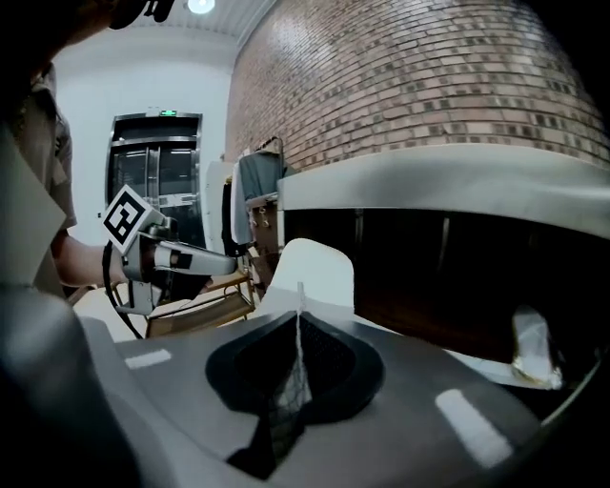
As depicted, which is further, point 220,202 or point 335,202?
point 220,202

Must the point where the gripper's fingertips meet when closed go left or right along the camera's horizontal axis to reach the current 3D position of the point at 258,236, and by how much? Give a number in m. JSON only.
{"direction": "left", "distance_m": 0.167}

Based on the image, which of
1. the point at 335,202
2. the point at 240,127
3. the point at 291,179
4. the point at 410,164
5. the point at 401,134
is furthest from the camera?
the point at 240,127

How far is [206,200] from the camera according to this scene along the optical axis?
7.038 feet

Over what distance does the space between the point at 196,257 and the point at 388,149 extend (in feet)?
2.64

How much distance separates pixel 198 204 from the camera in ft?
8.06

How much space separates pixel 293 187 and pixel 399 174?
217 mm

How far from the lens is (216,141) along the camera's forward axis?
2409mm

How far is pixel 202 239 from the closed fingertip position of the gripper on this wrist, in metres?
3.27

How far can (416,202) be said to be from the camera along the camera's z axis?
14.6cm

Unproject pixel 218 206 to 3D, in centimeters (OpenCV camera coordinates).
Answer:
(-124.1, -50.4, 195.3)

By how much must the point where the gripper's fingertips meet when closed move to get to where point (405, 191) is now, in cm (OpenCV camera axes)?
(13.7, -11.5, 4.7)

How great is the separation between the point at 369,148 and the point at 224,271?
0.81 m

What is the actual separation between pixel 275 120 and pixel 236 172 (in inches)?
33.87

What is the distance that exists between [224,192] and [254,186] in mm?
665

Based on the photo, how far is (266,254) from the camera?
43.5 cm

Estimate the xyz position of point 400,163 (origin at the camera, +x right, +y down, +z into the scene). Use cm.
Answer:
(12.6, -9.8, 15.0)

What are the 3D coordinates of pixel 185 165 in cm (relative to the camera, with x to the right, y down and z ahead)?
(-232.5, -149.4, 222.3)

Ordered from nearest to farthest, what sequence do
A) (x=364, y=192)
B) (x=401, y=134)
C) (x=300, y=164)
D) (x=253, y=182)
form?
(x=364, y=192)
(x=401, y=134)
(x=253, y=182)
(x=300, y=164)

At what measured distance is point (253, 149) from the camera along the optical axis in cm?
154.6

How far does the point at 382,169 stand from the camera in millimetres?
170

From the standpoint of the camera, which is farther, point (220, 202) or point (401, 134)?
point (220, 202)

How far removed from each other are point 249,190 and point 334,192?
702 millimetres

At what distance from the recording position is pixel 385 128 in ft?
1.74

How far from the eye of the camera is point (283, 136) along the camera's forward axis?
1.09 metres
